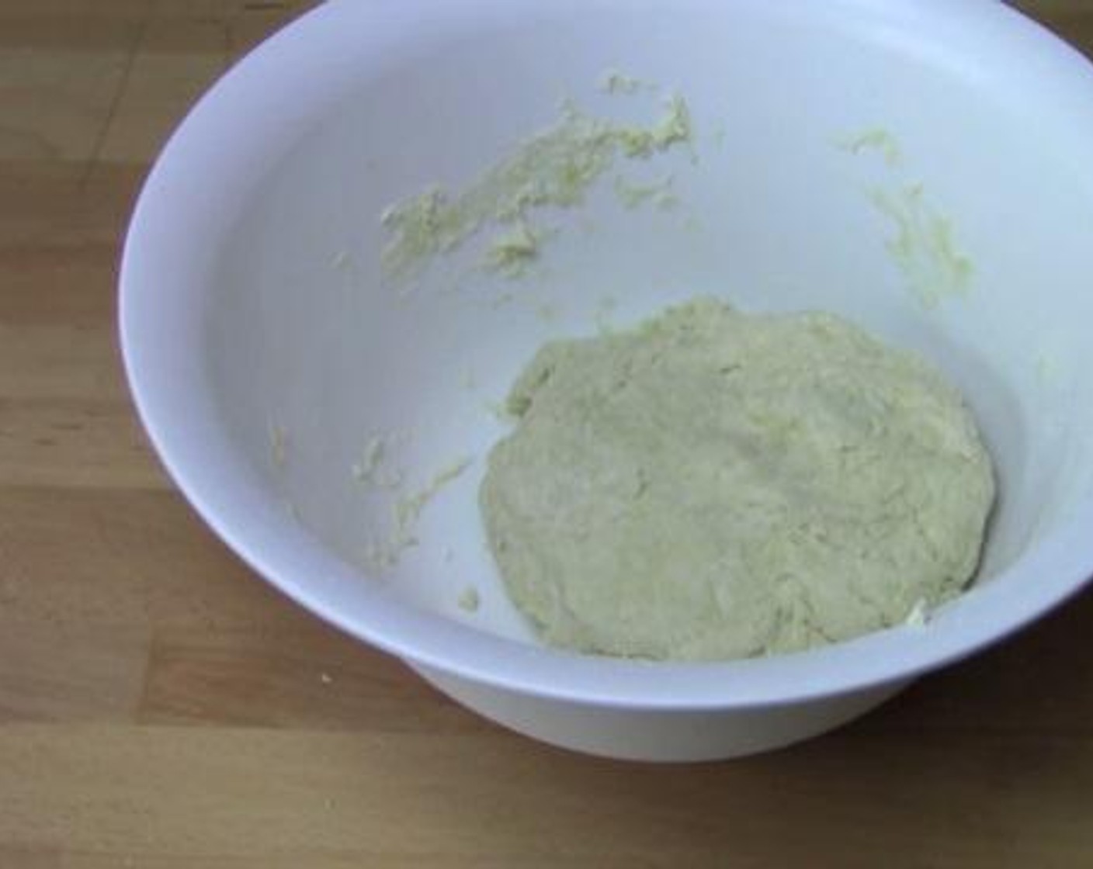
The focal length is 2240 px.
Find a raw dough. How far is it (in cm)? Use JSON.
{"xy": [733, 486], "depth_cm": 67.8}
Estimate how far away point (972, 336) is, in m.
0.693
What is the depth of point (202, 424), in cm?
57.9
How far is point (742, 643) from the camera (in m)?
0.640
